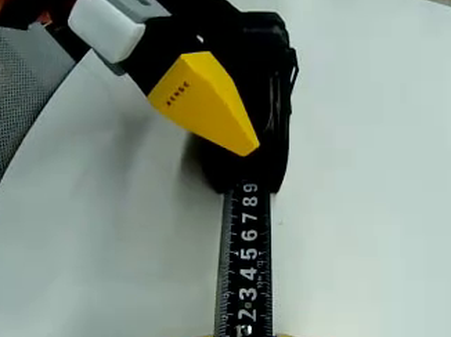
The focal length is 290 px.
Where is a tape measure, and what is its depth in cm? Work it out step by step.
Pixel: (245, 250)
Edge pixels: (219, 271), (271, 271)
Size in pixels = 271 − 219 = 52 px
Real size ≈ 2.4 cm
Distance from the camera = focal length × real size / size in pixels = 290 × 2.4 / 52 = 13.4 cm
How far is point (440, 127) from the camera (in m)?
0.197
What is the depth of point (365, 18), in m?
0.316
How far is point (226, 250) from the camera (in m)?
0.143
